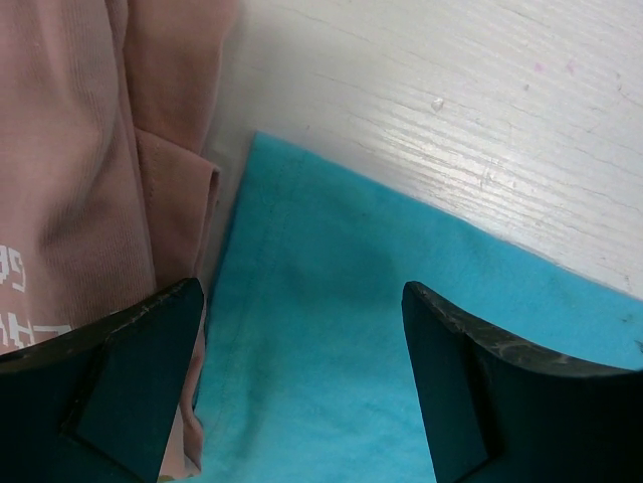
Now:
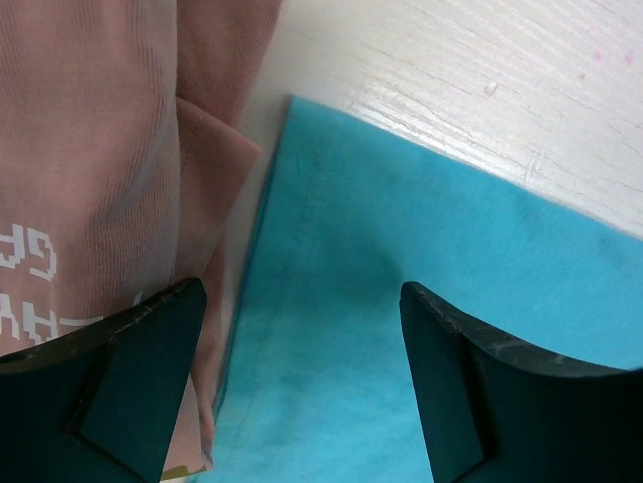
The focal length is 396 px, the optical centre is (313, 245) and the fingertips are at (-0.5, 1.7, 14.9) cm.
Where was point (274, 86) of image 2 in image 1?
[238, 120]
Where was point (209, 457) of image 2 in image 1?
[197, 464]
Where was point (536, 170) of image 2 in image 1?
[491, 178]
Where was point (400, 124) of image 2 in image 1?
[355, 142]
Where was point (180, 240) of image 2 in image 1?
[154, 255]
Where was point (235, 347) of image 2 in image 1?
[206, 359]
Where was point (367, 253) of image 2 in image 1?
[325, 277]
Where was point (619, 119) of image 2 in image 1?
[569, 125]
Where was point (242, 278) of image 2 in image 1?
[210, 295]
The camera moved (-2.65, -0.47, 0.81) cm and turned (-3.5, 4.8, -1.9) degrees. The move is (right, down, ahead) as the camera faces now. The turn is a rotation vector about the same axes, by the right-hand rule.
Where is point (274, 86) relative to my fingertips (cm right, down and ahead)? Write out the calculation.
Same point in image 1: (238, 120)
Lens distortion: small
Corrected for the turn = (238, 120) rotated by (3.5, -4.8, 1.9) degrees = (206, 87)
Disparity in x = 206 - 274 = -68 px
Pixels from centre = 206 - 313 = -107 px
Depth = (focal length * move right - pixels from centre * move ahead) / disparity = (396 * (-2.65) - (-107) * 0.81) / (-68) = (-1049.4 - (-86.67)) / (-68) = -962.73 / (-68) = 14.2 cm
Right of the camera = (x - centre x) * depth / focal length = (274 - 313) * 14.2 / 396 = -1.4 cm
Down from the camera = (y - centre y) * depth / focal length = (86 - 245) * 14.2 / 396 = -5.7 cm
From the fingertips = (right, down, depth) - fingertips = (-1.4, -5.7, 14.2) - (-0.5, 1.7, 14.9) = (-0.9, -7.4, -0.7) cm
Is that point where the fingertips would close? no
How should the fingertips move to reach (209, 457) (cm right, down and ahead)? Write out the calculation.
Same point in image 1: (197, 464)
Lens distortion: small
Corrected for the turn = (197, 464) rotated by (3.5, -4.8, 1.9) degrees = (157, 435)
Disparity in x = 157 - 209 = -52 px
Pixels from centre = 157 - 313 = -156 px
Depth = (focal length * move right - pixels from centre * move ahead) / disparity = (396 * (-2.65) - (-156) * 0.81) / (-52) = (-1049.4 - (-126.36)) / (-52) = -923.04 / (-52) = 17.8 cm
Right of the camera = (x - centre x) * depth / focal length = (209 - 313) * 17.8 / 396 = -4.7 cm
Down from the camera = (y - centre y) * depth / focal length = (457 - 245) * 17.8 / 396 = 9.5 cm
From the fingertips = (right, down, depth) - fingertips = (-4.7, 9.5, 17.8) - (-0.5, 1.7, 14.9) = (-4.2, 7.8, 2.9) cm
Is that point where the fingertips would close? no
